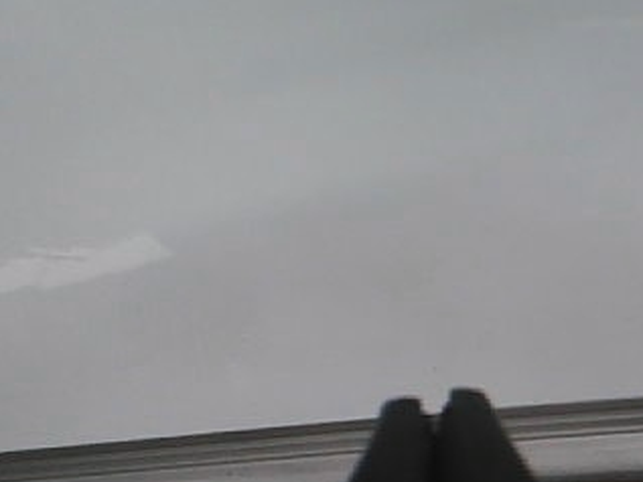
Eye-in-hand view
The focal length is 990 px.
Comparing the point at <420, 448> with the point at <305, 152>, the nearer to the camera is the point at <420, 448>.
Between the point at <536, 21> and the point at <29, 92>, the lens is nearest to the point at <536, 21>.
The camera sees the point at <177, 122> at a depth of 0.260 m.
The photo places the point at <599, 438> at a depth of 0.240 m.
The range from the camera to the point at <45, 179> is 0.273 m.
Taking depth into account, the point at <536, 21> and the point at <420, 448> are 0.155 m apart.
